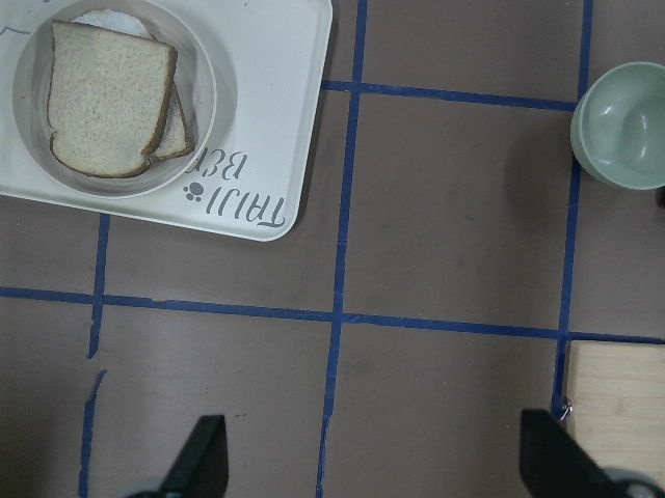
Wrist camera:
Find the depth of point (169,333). Measure in mm. Leave out the unit.
495
Distance of point (627,416) from the lens, in mm? Leave out the unit.
491
Point (149,479) — depth, in mm? Leave out the unit.
493
Give me the range from the camera to point (29,232). Measure in mm. Leave out the unit.
493
